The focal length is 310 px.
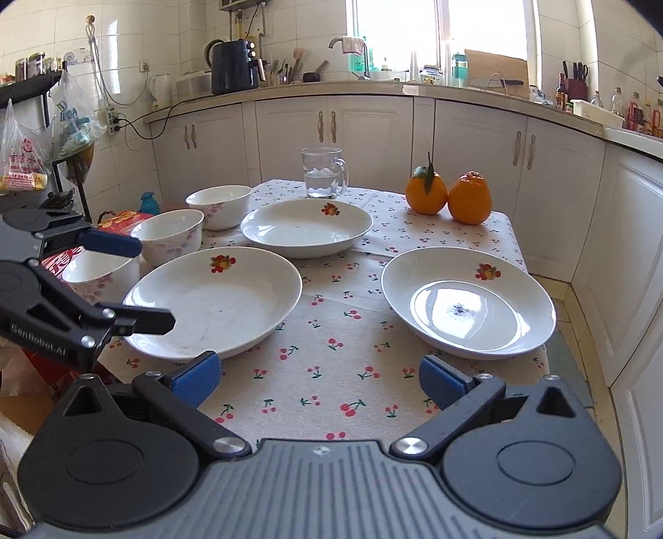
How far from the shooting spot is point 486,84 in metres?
1.122

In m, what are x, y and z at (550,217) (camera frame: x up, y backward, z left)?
(0.283, -1.010, -0.957)

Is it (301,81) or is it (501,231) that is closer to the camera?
(501,231)

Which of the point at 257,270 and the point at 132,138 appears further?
the point at 132,138

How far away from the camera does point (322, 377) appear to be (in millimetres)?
234

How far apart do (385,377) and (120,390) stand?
0.641 feet

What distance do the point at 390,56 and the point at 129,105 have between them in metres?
1.566

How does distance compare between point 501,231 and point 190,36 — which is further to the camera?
point 190,36

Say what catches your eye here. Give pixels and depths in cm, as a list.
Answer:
- plates (216,303): 30.9 cm

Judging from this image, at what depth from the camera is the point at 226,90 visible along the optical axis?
1.304 m

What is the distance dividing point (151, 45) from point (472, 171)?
2.044 metres

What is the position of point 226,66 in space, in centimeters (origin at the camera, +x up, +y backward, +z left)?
(110.8, -123.1, 47.8)

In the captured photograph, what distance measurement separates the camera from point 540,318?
241 millimetres

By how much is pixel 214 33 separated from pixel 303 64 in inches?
30.41

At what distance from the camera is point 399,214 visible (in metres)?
0.525

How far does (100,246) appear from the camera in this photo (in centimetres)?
20.7

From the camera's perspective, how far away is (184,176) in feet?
5.561

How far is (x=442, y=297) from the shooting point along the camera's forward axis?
1.007 feet
